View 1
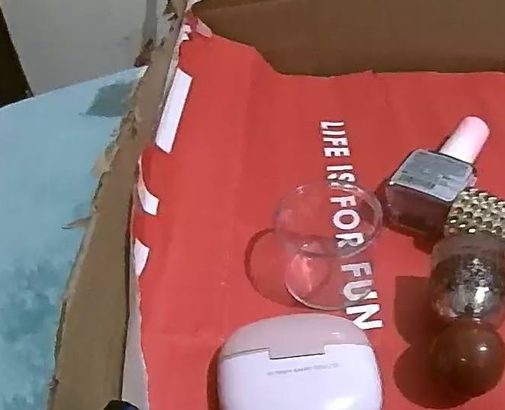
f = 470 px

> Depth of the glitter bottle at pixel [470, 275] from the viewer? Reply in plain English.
Close to 146 mm.
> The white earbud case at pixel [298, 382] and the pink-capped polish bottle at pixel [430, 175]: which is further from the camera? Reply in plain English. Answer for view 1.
The pink-capped polish bottle is farther.
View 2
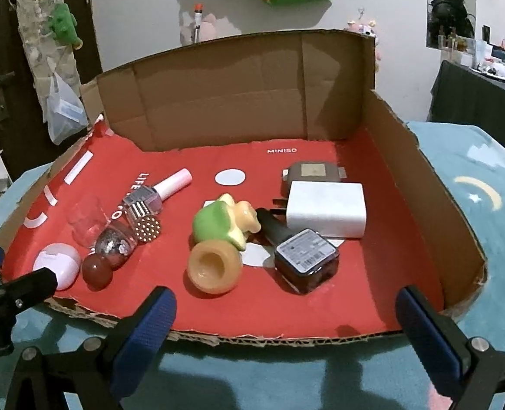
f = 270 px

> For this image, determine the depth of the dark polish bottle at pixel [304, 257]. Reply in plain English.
I'd say 158 mm.
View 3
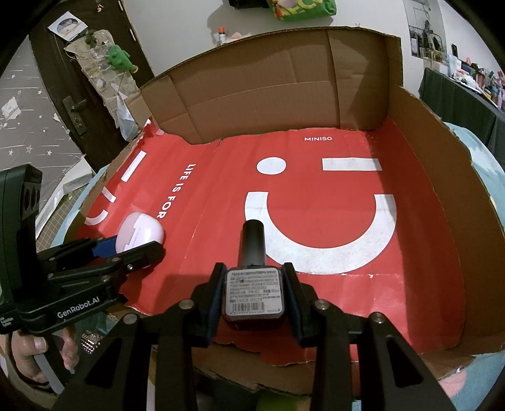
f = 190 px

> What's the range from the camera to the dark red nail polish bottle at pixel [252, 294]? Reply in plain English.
The camera is 95 mm from the dark red nail polish bottle at pixel [252, 294].
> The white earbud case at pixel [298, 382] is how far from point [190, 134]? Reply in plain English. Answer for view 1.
I get 135 mm.
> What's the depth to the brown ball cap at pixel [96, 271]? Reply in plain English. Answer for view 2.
It's roughly 175 mm from the lens.
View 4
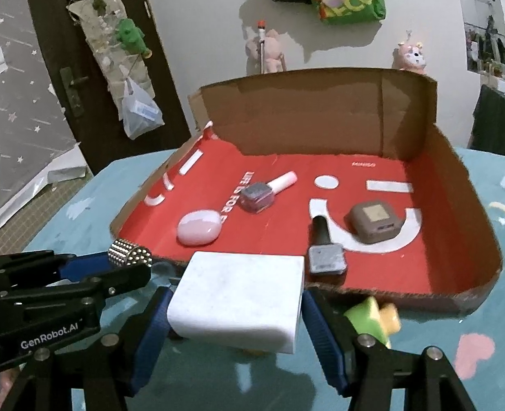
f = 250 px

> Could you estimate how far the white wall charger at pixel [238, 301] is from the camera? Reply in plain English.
I'd estimate 99 mm.
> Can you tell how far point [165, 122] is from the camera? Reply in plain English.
Approximately 1447 mm.
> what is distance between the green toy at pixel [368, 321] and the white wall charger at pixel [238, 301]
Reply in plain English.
Around 97 mm.
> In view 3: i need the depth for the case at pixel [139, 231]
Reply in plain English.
156 mm.
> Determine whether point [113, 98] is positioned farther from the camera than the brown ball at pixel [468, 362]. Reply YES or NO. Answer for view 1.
YES.
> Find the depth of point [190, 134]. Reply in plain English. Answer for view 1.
Close to 225 mm.
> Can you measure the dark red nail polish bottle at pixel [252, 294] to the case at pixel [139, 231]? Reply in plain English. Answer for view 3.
It's about 124 mm.
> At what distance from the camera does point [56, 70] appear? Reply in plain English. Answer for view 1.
I'd say 1402 mm.
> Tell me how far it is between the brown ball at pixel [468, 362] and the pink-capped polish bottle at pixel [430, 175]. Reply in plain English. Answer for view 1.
Approximately 90 mm.
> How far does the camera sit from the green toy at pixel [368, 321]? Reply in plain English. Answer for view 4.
138 mm or so.
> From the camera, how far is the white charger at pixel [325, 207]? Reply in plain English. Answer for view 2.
That's 186 mm.
